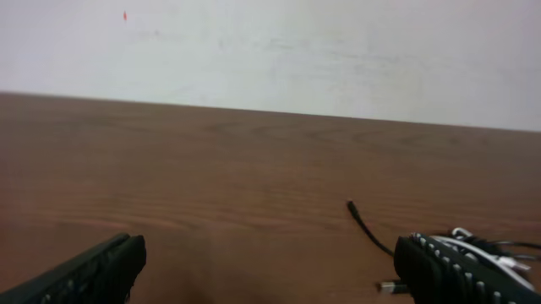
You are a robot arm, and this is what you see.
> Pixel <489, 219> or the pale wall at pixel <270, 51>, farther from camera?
the pale wall at pixel <270, 51>
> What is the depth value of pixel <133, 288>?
approx. 8.5 centimeters
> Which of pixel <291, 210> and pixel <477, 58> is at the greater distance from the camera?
pixel <477, 58>
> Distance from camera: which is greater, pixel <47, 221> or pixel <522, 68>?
pixel <522, 68>
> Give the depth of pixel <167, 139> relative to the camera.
approx. 47.4 centimeters
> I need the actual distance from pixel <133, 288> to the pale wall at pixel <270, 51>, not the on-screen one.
approx. 54.2 centimeters
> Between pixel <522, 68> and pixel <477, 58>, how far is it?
approx. 13.0 centimeters
